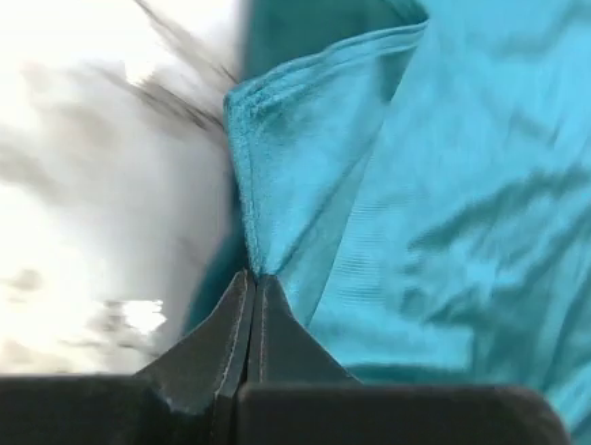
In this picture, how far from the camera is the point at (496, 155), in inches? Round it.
10
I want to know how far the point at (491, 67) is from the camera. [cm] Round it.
25
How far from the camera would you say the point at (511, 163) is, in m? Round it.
0.27
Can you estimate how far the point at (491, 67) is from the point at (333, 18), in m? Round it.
0.08
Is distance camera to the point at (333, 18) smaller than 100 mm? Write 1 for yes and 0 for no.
0
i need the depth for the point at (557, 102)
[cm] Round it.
27
